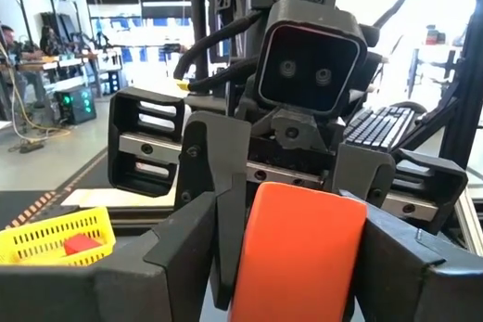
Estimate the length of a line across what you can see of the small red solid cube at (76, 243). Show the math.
Real span: about 4.1 cm
Endpoints: (64, 247), (91, 239)
Apparent span = sqrt((91 - 64)^2 + (247 - 239)^2) = 28 px
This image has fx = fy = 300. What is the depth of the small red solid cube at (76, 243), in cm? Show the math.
Depth = focal length * real span / apparent span = 300 * 4.1 / 28 = 43.9 cm
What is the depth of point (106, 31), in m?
4.84
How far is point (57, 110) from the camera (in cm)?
422.3
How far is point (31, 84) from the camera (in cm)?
405.7
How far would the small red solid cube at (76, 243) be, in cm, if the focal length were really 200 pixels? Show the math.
Depth = focal length * real span / apparent span = 200 * 4.1 / 28 = 29.3 cm
